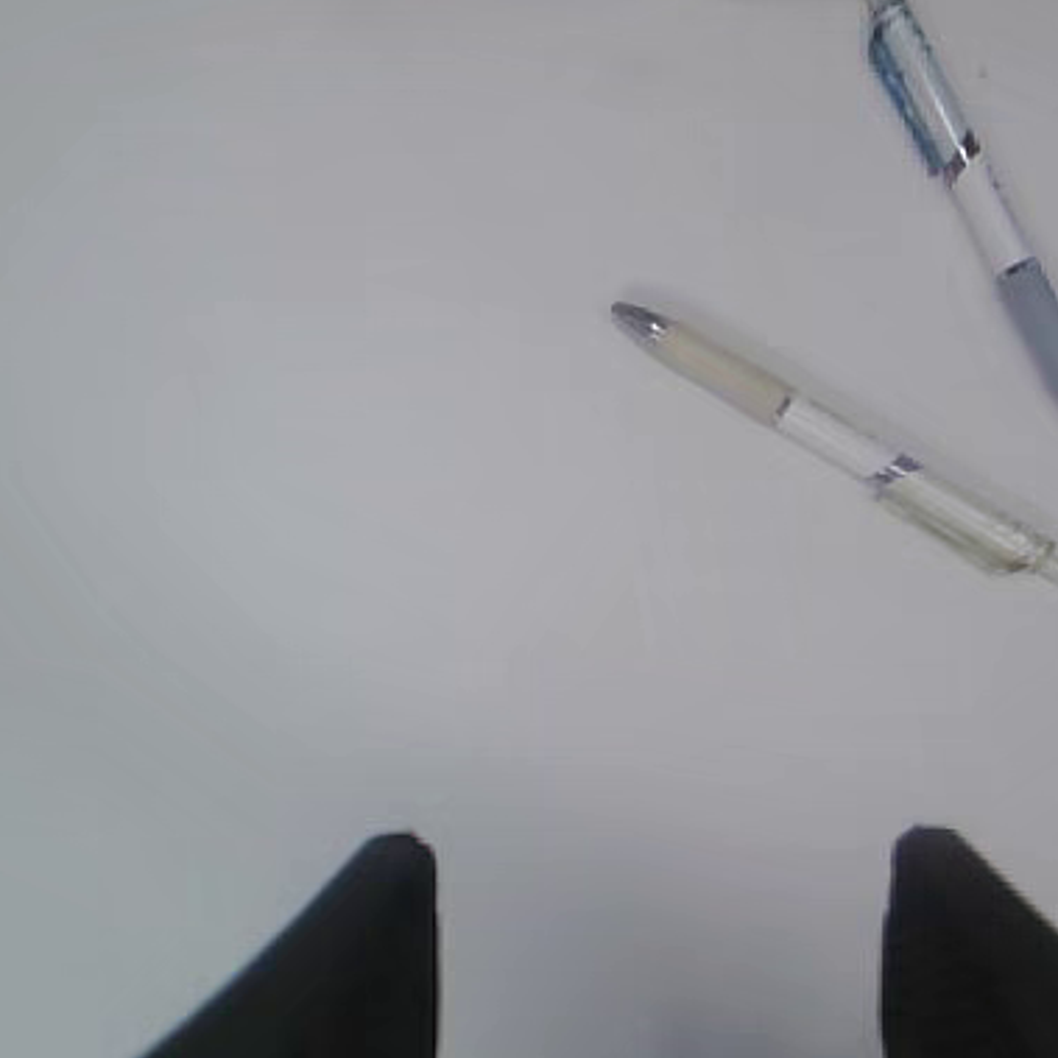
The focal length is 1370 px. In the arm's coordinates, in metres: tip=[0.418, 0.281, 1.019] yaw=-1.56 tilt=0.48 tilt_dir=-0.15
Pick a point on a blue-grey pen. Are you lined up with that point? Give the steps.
Blue-grey pen: pixel (903, 57)
Spot straight below the gripper: (569, 782)
Error right in the image ≈ 0.088 m
Error up in the image ≈ 0.201 m
Image right, in the arm's axes = (cos(yaw), sin(yaw)) = (cos(-1.56), sin(-1.56)) = (0.011, -1.000)
Image up, in the arm's axes = (-sin(yaw), cos(yaw)) = (1.000, 0.011)
Move = error right × image right + error up × image up = 0.088 × (0.011, -1.000) + 0.201 × (1.000, 0.011) = (0.202, -0.086) m
Target = tip + move = (0.418, 0.281) + (0.202, -0.086) = (0.620, 0.195) m
Length of the move = √(0.202² + (-0.086)²) = 0.220 m
Lined up (within 0.02 m)? 0.220 ≥ 0.02, so no
